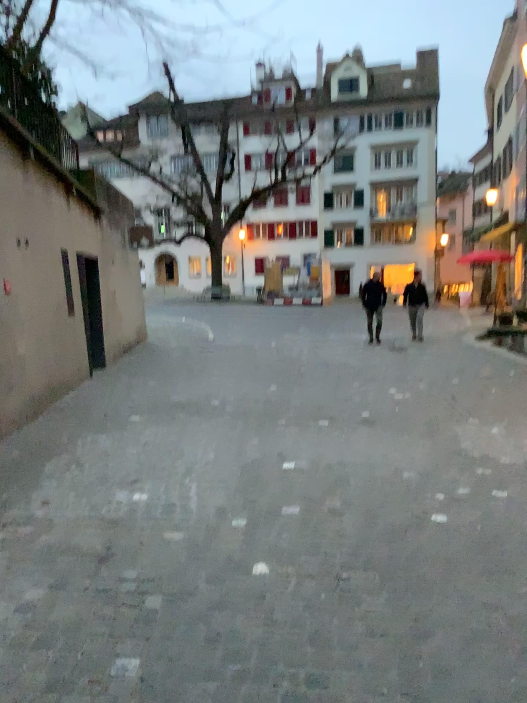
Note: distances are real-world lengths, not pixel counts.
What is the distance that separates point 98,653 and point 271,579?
83 cm

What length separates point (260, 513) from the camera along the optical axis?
3422 mm

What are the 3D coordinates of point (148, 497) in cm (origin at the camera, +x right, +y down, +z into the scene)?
(-72, 96, 367)

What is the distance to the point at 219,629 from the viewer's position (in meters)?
2.30

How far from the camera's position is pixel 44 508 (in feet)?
11.5

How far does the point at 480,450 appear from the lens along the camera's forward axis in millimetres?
4539

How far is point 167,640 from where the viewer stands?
222cm

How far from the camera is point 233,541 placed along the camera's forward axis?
3059 mm

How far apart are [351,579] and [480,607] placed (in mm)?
554

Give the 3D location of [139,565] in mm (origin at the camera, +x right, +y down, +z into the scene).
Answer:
(-584, 1058, 2783)

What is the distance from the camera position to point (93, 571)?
273cm

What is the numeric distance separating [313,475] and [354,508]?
2.06 ft

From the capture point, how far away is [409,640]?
2.22 meters

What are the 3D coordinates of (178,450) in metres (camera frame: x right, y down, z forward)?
(-0.67, 0.85, 4.66)

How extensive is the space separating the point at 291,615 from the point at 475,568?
958 mm

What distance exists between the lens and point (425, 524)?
3.24 metres
